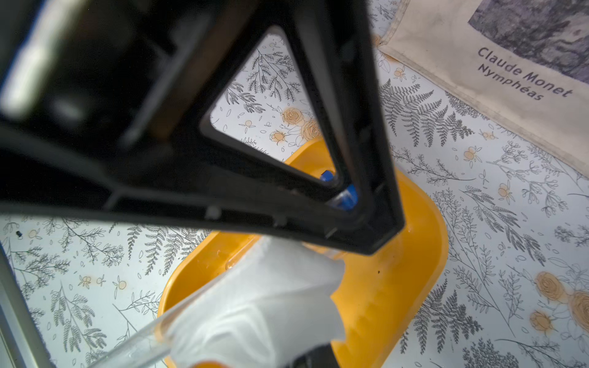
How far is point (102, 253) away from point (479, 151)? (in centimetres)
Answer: around 49.8cm
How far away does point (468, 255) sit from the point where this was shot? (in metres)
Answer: around 0.241m
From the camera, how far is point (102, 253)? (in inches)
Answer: around 9.5in
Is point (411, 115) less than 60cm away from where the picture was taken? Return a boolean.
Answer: true
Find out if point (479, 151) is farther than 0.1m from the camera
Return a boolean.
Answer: true
